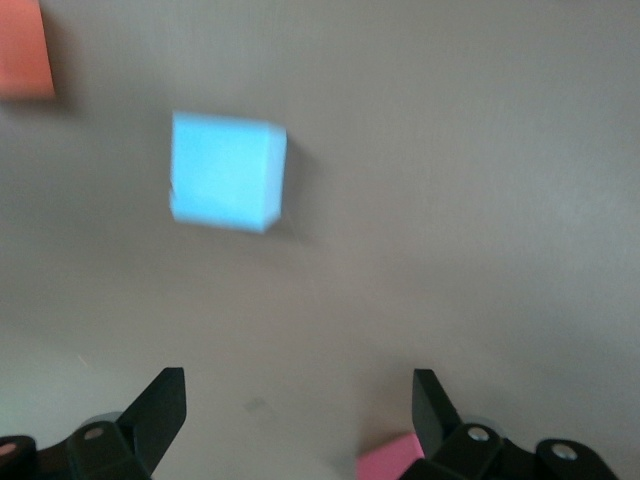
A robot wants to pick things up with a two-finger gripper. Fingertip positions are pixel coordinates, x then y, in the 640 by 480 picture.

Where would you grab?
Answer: [[228, 113], [240, 227]]

